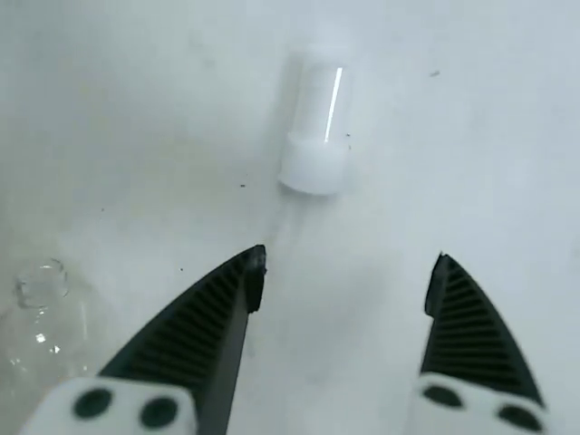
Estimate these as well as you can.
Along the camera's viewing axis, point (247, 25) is 0.14 metres out.
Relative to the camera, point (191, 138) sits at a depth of 0.16 metres.
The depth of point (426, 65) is 0.14 metres.
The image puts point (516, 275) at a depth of 0.18 metres.
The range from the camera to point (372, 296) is 0.18 metres.
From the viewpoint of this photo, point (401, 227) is 0.17 metres away.
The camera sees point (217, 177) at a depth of 0.16 metres.
